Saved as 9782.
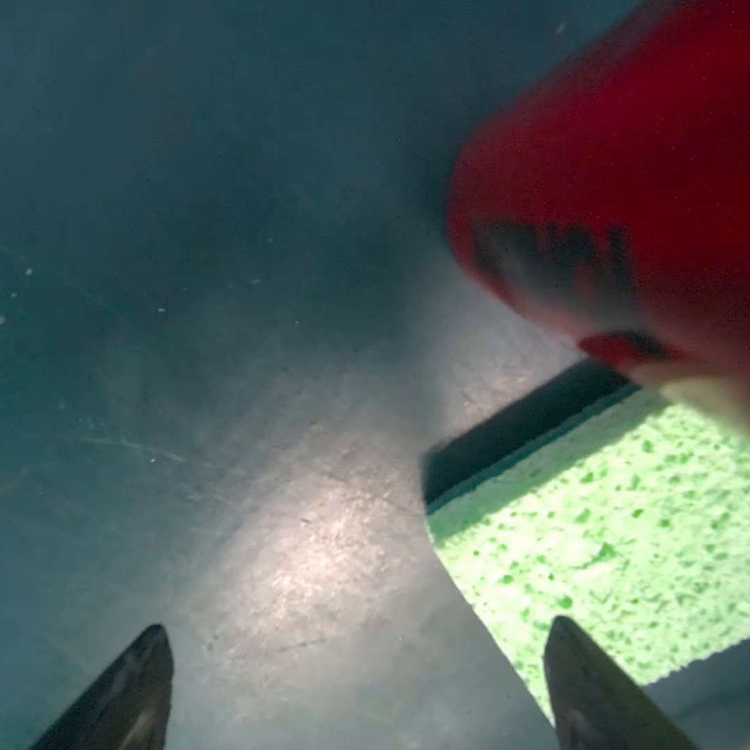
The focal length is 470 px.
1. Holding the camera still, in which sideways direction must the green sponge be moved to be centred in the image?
left
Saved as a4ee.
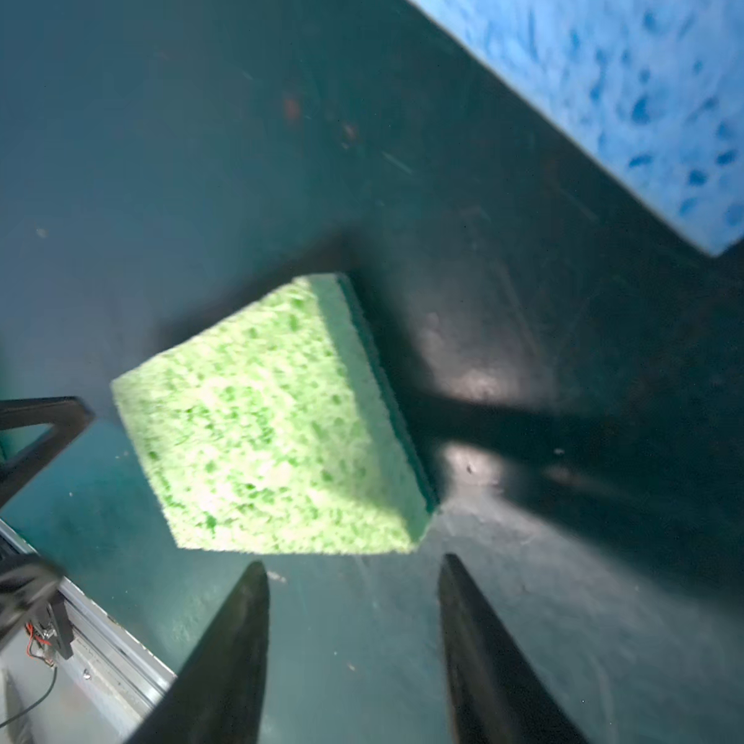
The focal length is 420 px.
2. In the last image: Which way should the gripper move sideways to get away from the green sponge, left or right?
right
